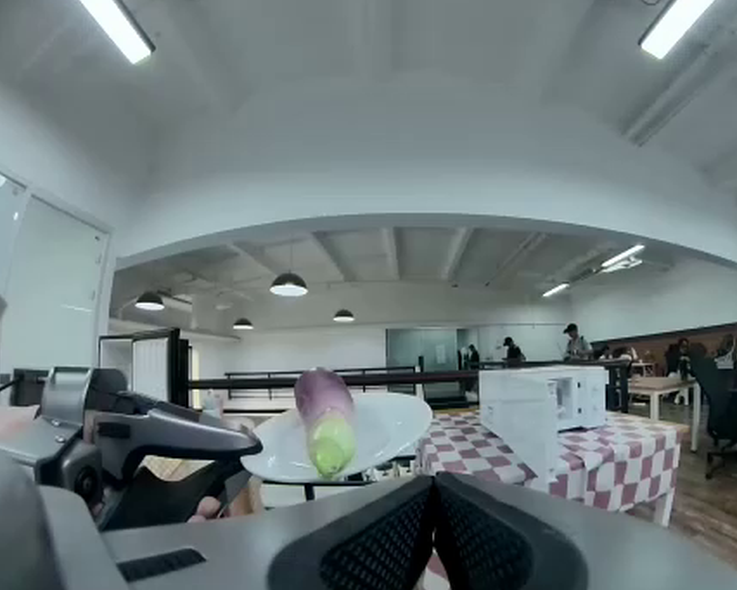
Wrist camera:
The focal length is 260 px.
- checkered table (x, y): (625,461)
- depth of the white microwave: 0.48 metres
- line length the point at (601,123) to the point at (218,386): 4.71 metres
